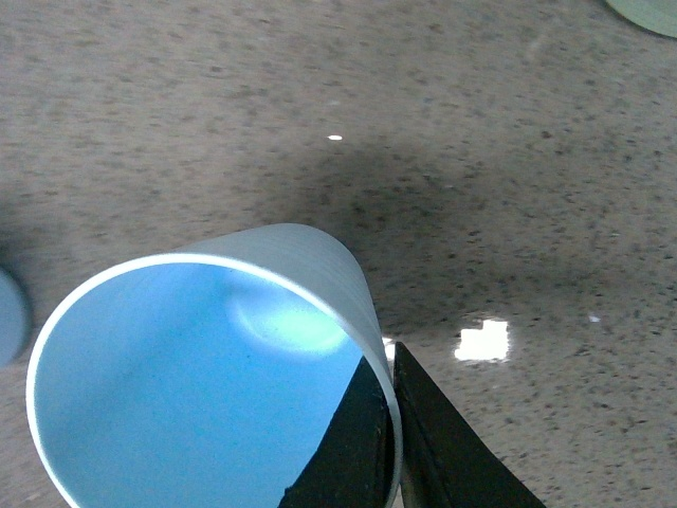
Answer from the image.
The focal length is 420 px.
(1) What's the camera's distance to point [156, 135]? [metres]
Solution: 0.187 m or so.
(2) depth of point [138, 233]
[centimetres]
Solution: Point [138, 233] sits about 19.2 cm away.
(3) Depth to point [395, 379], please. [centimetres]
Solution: The depth is 8.6 cm.
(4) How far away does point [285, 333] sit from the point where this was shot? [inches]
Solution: Maybe 6.6 in.
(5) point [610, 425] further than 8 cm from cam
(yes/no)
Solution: yes
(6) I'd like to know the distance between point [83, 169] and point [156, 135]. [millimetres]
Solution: Roughly 40 mm in a straight line.
